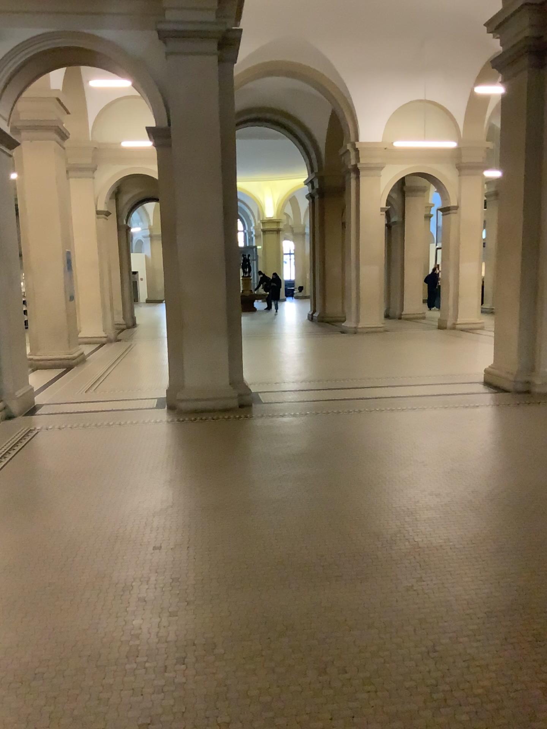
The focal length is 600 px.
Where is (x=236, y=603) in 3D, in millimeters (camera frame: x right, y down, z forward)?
(-168, 1161, 2836)

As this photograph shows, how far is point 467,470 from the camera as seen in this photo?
4551 millimetres

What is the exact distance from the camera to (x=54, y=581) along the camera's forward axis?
3088 mm

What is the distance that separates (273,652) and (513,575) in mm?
1334

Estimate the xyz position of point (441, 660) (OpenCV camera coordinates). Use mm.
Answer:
(673, 1210, 2402)

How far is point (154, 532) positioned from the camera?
3633 mm

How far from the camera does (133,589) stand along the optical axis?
2.98m

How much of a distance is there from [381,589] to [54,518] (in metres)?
2.14

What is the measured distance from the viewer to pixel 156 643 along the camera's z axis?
2.54 metres

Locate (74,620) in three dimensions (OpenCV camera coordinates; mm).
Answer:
(-893, 1191, 2721)

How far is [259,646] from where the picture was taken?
2.51 meters

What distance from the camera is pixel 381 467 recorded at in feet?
15.4

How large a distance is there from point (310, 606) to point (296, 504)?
4.05ft

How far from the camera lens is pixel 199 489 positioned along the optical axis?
4305 mm

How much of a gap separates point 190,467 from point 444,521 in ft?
6.60

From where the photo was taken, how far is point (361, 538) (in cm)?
350
